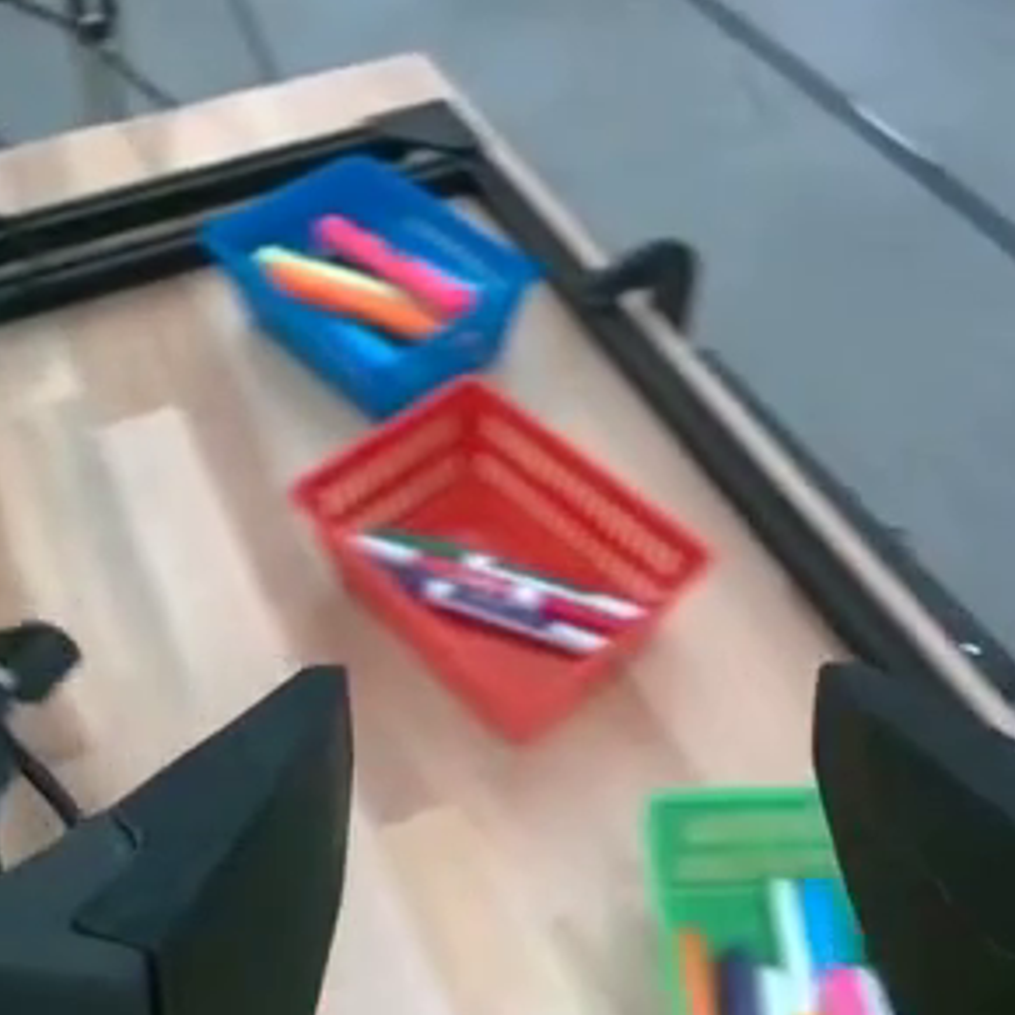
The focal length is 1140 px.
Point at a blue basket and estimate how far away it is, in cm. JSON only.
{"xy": [386, 372], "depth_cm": 56.4}
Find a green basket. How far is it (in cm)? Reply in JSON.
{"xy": [736, 838], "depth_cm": 41.8}
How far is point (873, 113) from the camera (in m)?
2.409
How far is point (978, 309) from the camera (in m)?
2.000
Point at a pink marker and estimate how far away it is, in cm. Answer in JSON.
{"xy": [442, 292], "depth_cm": 60.7}
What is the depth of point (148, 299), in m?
0.662
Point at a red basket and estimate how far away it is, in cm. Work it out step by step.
Location: (463, 477)
Edge pixels: (402, 634), (578, 454)
Span in pixels = sqrt((578 - 402)**2 + (634 - 454)**2) = 252 px
Actual span ~ 11.5 cm
Depth = focal length * actual span / span in pixels = 1140 * 11.5 / 252 = 52.0 cm
